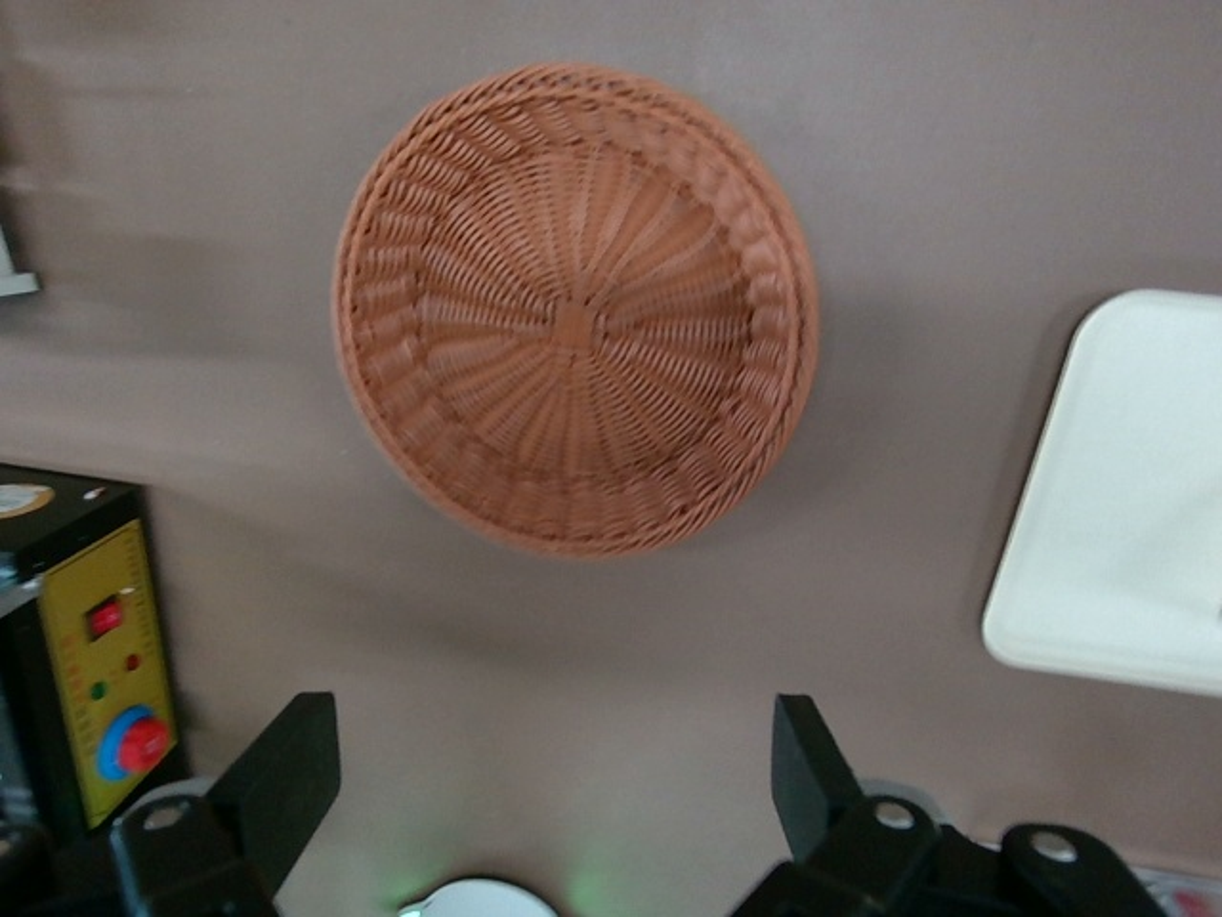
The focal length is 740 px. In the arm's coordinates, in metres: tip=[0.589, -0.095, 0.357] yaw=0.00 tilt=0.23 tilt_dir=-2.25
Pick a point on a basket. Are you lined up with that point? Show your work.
Basket: at (579, 314)
Spot straight below the gripper: (670, 372)
Gap right in the picture ~ -0.059 m
Gap up in the picture ~ 0.037 m
Picture right, in the arm's axes = (cos(yaw), sin(yaw)) = (cos(0.00), sin(0.00)) = (1.000, 0.000)
Picture up, in the arm's axes = (-sin(yaw), cos(yaw)) = (0.000, 1.000)
Move = gap right * picture right + gap up * picture up = -0.059 * (1.000, 0.000) + 0.037 * (0.000, 1.000) = (-0.059, 0.037) m
Target = tip + move = (0.589, -0.095) + (-0.059, 0.037) = (0.530, -0.058) m
Length of the move = sqrt((-0.059)**2 + 0.037**2) = 0.070 m
Lined up (within 0.02 m)? 0.070 >= 0.02, so no
